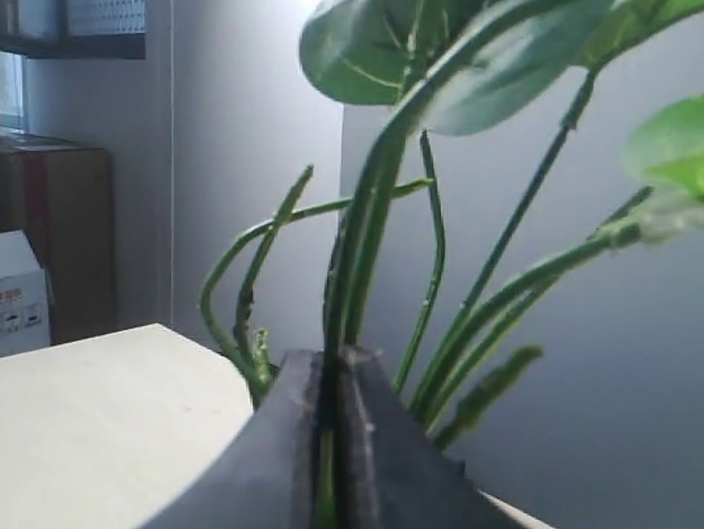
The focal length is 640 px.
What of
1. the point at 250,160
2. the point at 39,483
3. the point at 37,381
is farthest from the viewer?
the point at 250,160

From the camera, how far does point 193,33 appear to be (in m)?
1.384

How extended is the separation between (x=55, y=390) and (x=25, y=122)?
1.698m

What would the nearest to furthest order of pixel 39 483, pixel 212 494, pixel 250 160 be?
1. pixel 212 494
2. pixel 39 483
3. pixel 250 160

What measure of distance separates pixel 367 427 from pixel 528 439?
829mm

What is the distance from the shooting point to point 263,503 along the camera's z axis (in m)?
0.071

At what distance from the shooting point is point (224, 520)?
0.067 m

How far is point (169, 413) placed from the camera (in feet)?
2.324

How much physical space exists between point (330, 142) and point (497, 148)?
40.7cm

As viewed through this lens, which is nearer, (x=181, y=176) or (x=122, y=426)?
(x=122, y=426)

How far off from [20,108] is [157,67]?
0.891 meters

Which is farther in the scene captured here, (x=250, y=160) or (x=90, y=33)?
(x=90, y=33)

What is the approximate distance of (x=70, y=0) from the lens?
5.941ft

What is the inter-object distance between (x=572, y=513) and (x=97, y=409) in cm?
58.4

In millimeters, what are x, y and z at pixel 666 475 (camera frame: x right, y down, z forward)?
(352, 236, 758)

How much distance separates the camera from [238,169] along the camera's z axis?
52.98 inches

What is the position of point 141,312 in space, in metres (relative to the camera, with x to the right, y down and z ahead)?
(-0.586, 0.132, 1.800)

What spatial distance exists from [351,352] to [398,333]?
819mm

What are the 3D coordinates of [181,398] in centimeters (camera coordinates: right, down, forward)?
(-19.5, 15.2, 74.5)

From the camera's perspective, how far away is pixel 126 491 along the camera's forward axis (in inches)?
22.27

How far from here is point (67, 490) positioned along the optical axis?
56.4cm

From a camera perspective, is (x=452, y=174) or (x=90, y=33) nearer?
(x=452, y=174)

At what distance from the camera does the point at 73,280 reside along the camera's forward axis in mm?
1842
